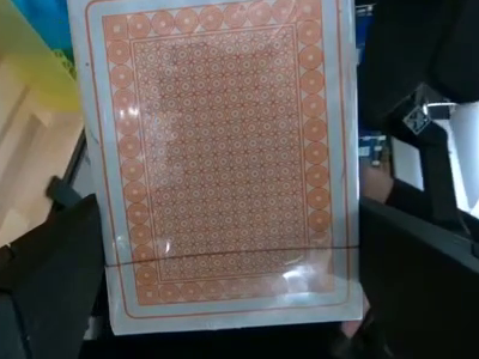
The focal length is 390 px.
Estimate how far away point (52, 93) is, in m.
0.414
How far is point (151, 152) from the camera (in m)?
0.094
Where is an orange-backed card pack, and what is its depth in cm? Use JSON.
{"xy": [223, 132], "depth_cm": 9.4}
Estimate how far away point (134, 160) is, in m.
0.095
